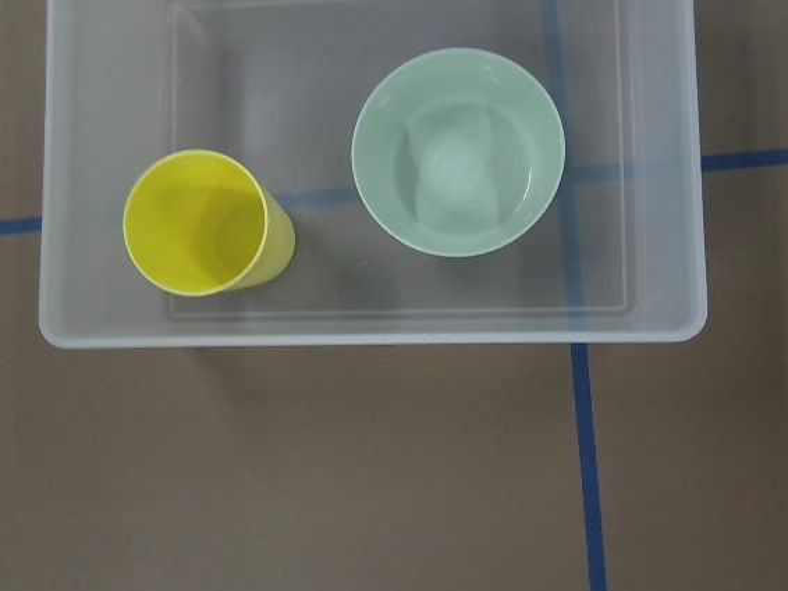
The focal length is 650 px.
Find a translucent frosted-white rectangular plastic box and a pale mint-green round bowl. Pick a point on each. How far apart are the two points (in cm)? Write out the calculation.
Translucent frosted-white rectangular plastic box: pixel (252, 59), depth ≈ 39.0 cm
Pale mint-green round bowl: pixel (460, 143), depth ≈ 38.4 cm
Difference in the image plane ≈ 13.6 cm
Depth difference = 39.0 − 38.4 = 0.6 cm
Total distance = √(difference in the image plane² + depth difference²) = √(13.6² + 0.6²) = 13.6 cm
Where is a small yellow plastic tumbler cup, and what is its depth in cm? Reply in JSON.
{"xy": [205, 232], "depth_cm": 37.6}
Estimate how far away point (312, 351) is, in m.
0.388
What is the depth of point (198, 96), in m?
0.391
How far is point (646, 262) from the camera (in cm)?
35.6
